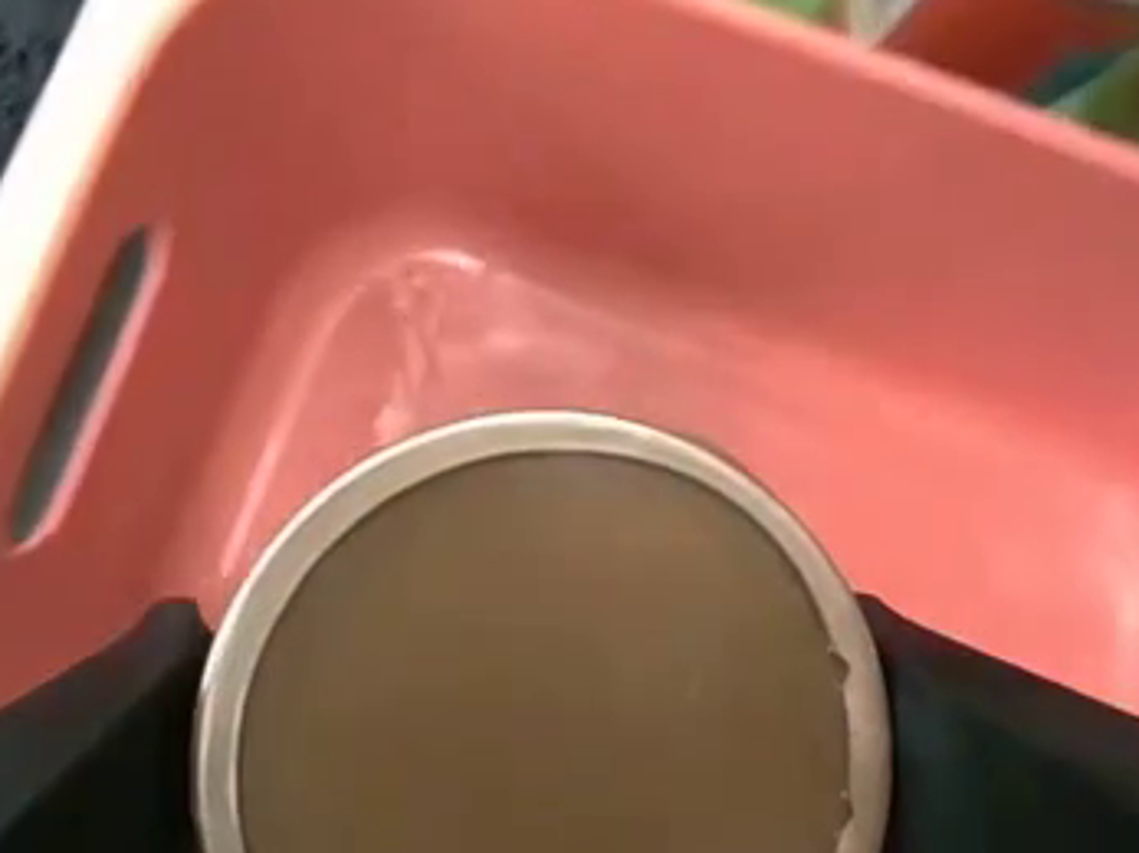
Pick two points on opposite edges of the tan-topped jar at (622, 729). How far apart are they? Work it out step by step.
Physical span ≈ 5.8 cm
Edge pixels: (198, 729), (887, 729)
Span in the image = 887 - 198 = 689 px
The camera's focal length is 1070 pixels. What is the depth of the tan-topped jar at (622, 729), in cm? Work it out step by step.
Distance = focal length · physical span / span in the image = 1070 · 5.8 / 689 = 9.0 cm
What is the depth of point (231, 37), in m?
0.14
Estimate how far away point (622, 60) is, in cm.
14.8
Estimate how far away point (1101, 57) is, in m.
0.16
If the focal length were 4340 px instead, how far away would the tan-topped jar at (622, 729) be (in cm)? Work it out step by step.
Distance = focal length · physical span / span in the image = 4340 · 5.8 / 689 = 36.5 cm
